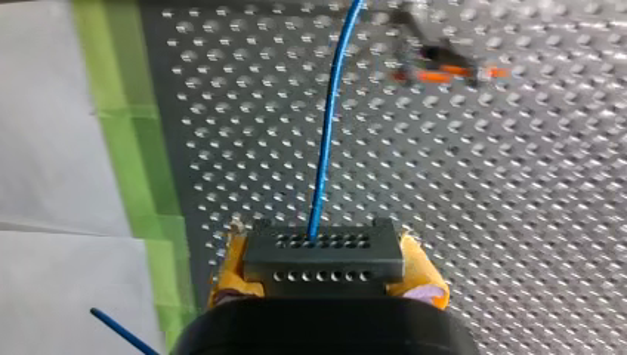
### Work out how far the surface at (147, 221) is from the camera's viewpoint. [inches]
16.0

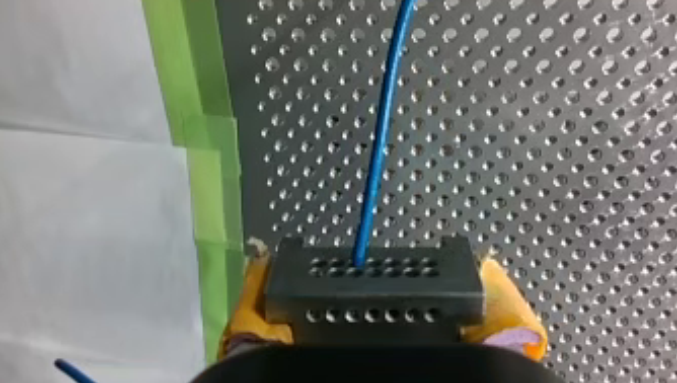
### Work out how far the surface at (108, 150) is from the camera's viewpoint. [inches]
18.7

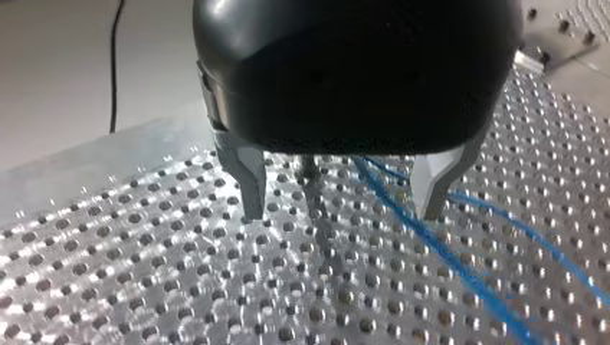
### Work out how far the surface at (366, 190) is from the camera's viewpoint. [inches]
12.2

